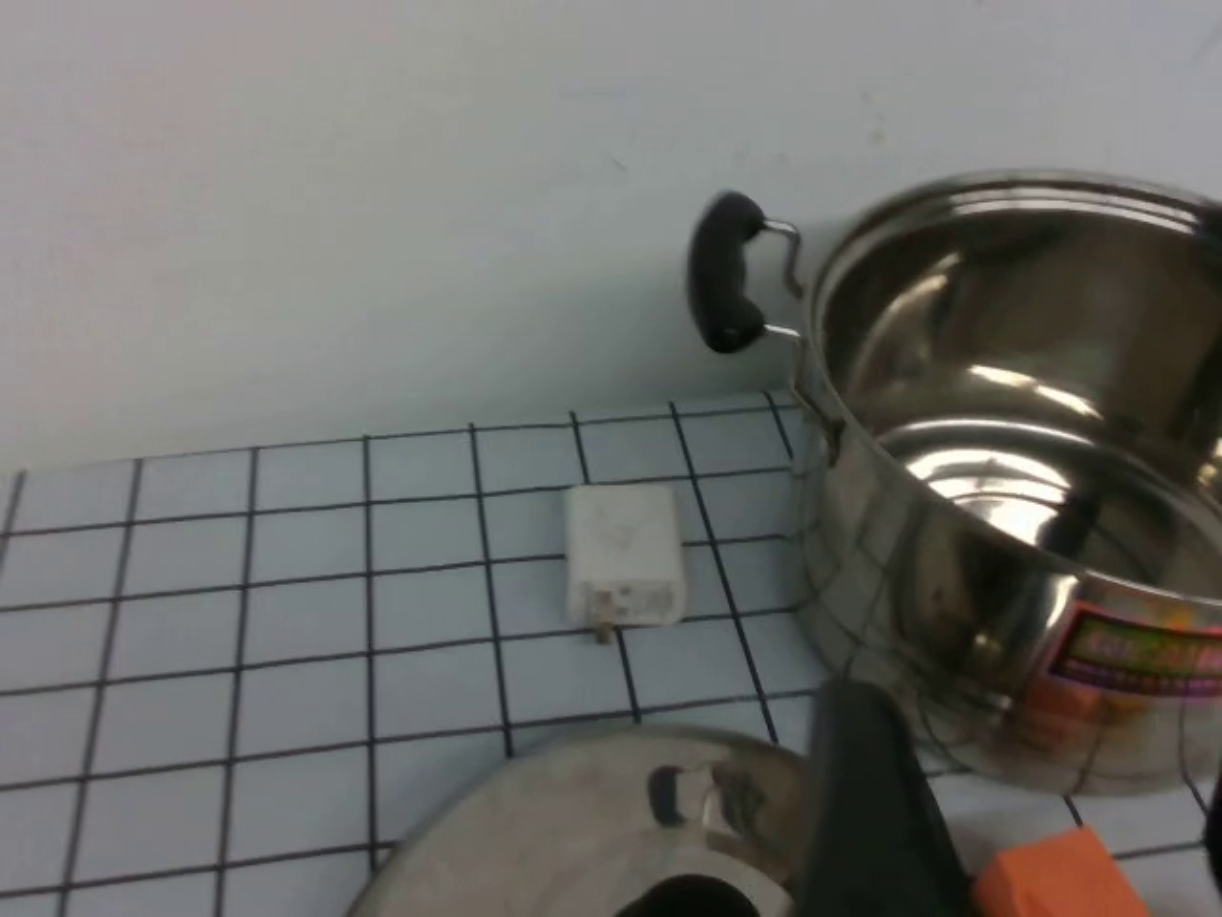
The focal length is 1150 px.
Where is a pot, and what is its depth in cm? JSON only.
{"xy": [1007, 367], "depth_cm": 53.1}
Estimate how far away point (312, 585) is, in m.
0.476
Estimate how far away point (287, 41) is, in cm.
44.2
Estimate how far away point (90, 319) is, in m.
0.504
